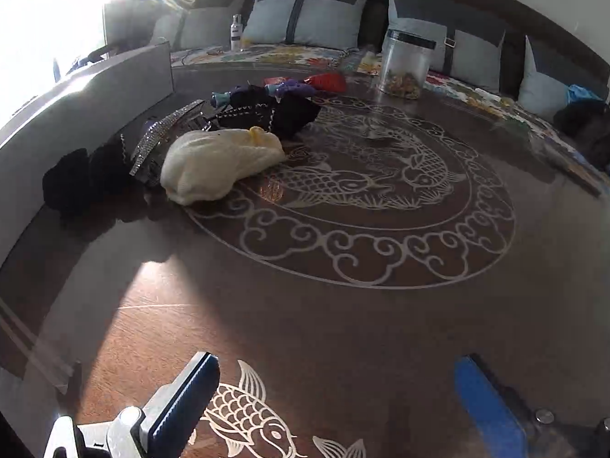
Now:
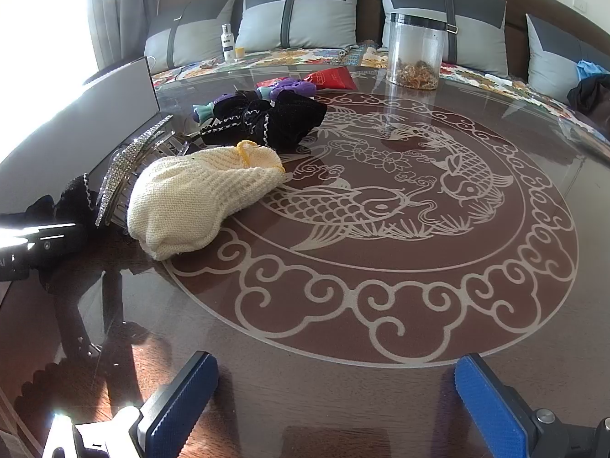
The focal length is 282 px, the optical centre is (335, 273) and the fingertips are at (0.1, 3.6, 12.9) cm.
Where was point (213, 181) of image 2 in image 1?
[234, 152]
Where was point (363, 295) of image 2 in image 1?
[331, 239]
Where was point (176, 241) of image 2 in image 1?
[201, 191]
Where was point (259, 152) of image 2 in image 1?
[266, 136]
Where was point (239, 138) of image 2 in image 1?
[251, 124]
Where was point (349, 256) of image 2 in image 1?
[324, 214]
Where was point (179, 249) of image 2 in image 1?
[202, 197]
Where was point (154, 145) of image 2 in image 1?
[185, 121]
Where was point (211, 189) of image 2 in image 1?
[232, 157]
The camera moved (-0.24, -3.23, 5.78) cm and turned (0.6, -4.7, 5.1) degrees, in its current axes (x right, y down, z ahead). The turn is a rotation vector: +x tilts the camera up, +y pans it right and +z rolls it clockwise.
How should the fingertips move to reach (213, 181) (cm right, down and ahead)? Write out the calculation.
In image 1: (234, 152)
Lens distortion: too large to triangulate
Estimated depth ≈ 13.6 cm
Right of the camera ≈ -6.5 cm
Down from the camera ≈ -5.0 cm
From the fingertips = (right, down, depth) - fingertips = (-6.5, -5.0, 13.6) - (0.1, 3.6, 12.9) = (-6.6, -8.6, 0.7) cm
Between the fingers? no
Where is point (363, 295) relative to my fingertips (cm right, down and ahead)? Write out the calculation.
In image 1: (331, 239)
Lens distortion: small
Corrected for the turn = (331, 239) rotated by (-0.6, 4.7, -5.1) degrees = (351, 241)
Shift in y = 241 - 295 = -54 px
Pixels from centre = 241 - 273 = -32 px
Depth = (focal length * move down - pixels from centre * move ahead) / shift = (282 * (-3.23) - (-32) * 5.78) / (-54) = (-910.86 - (-184.96)) / (-54) = -725.9 / (-54) = 13.4 cm
Right of the camera = (x - centre x) * depth / focal length = (363 - 335) * 13.4 / 282 = 1.3 cm
Down from the camera = (y - centre y) * depth / focal length = (295 - 273) * 13.4 / 282 = 1.0 cm
From the fingertips = (right, down, depth) - fingertips = (1.3, 1.0, 13.4) - (0.1, 3.6, 12.9) = (1.2, -2.6, 0.5) cm
Between the fingers? no
